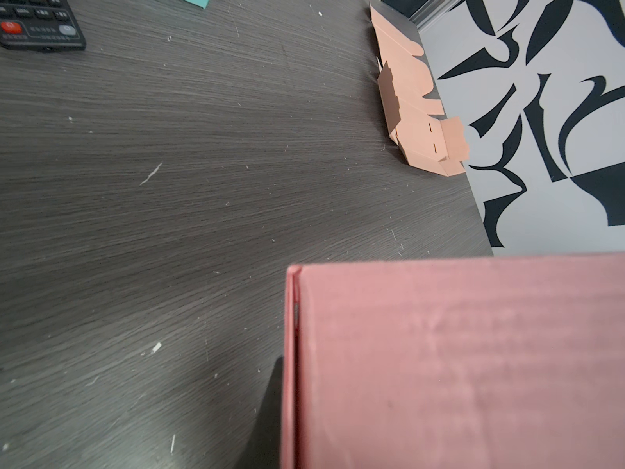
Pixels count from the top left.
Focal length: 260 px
Give me the depth of point <509, 245>.
A) 41 inches
B) 26 inches
=> B
Find the distance between point <515, 175> and the camera.
A) 16 inches
B) 10 inches
C) 25 inches
=> C
I'd like the distance from the camera to point <457, 50>.
A) 17 inches
B) 26 inches
=> B
I'm trying to tell which is farther from the camera, point <420, 93> or point <44, 108>.
A) point <420, 93>
B) point <44, 108>
=> A
Can you tell how far point <365, 99> is from the camera?
A) 16 inches
B) 9 inches
=> A
So is point <170, 416> further from the camera than 2.8 inches, would you say?
A) No
B) Yes
=> B
Now find how far point <420, 93> is from point <509, 245>.
A) 22 inches
B) 16 inches
=> B
How far is point <365, 99> away from point <515, 175>?
A) 36 inches
B) 18 inches
=> B
